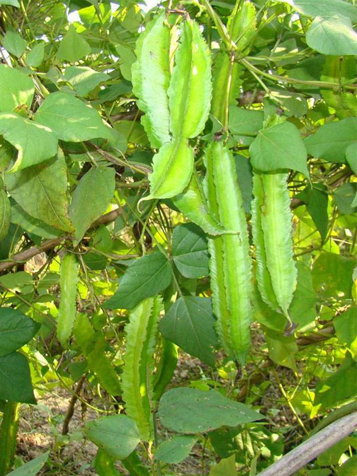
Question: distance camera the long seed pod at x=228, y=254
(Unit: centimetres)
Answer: 67.0

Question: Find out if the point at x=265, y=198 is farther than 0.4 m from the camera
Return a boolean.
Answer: True

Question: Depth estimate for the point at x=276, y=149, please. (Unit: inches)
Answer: 24.7

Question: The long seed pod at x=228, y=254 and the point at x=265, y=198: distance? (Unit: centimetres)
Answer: 5.3

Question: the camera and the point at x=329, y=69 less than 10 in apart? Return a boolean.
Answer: False

